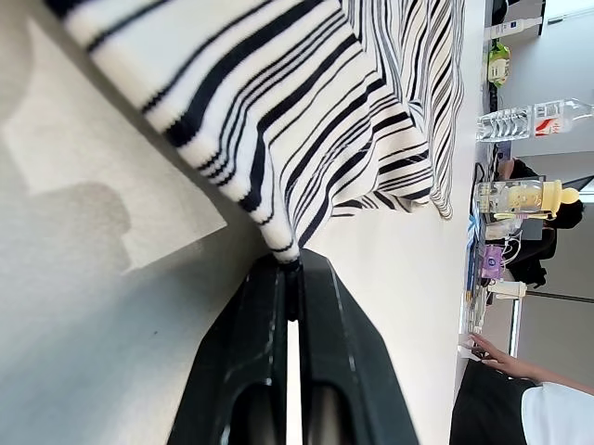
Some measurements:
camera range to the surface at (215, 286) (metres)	0.085
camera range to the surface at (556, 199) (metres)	0.682
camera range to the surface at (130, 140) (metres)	0.072
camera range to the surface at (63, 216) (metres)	0.063
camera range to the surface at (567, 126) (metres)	0.646
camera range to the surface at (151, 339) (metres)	0.076
